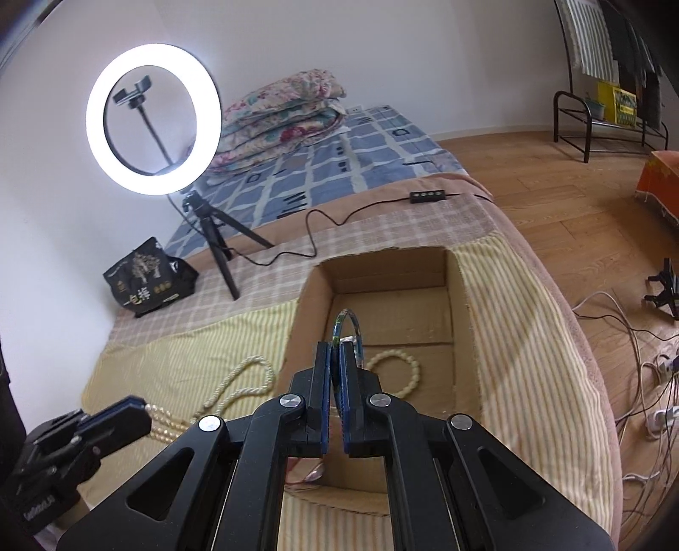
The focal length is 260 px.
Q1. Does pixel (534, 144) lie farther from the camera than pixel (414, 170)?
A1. Yep.

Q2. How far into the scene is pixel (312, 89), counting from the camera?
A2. 79.4 cm.

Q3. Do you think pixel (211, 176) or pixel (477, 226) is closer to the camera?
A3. Pixel (477, 226).

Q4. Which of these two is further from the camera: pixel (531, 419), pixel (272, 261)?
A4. Pixel (272, 261).

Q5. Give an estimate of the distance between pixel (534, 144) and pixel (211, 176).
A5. 183.1 cm.

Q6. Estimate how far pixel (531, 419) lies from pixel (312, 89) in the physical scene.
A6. 109.8 cm.

